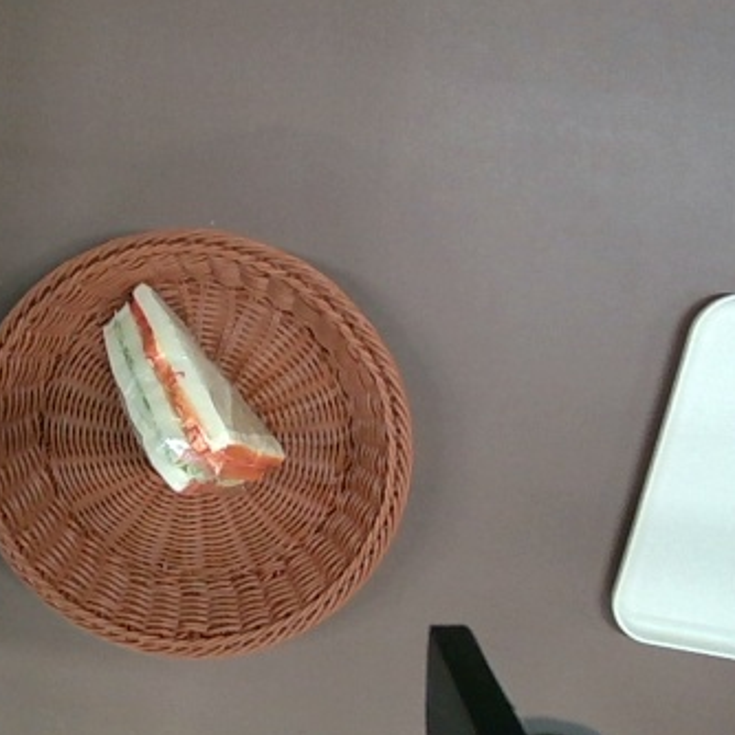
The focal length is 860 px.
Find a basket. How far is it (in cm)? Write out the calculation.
Pixel: (223, 573)
Edges: (191, 232), (191, 656)
Size in pixels = 656 - 232 = 424 px
Physical size ≈ 29.4 cm
Depth = focal length * physical size / size in pixels = 860 * 29.4 / 424 = 59.6 cm
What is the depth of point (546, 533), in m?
0.63
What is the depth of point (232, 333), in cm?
58.8
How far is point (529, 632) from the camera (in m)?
0.64
